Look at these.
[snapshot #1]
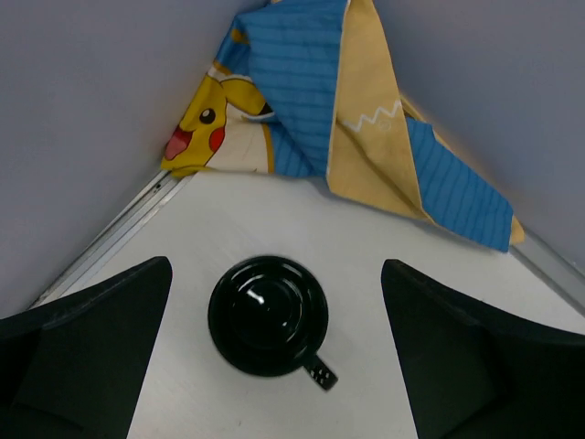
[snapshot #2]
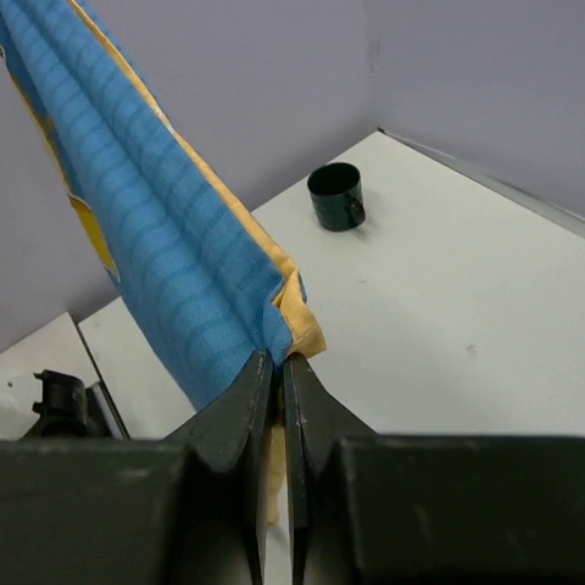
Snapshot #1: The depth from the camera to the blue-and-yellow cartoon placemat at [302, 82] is 292 mm.
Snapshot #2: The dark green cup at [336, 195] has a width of 84 mm.
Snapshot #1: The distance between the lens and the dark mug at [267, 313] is 268 mm.
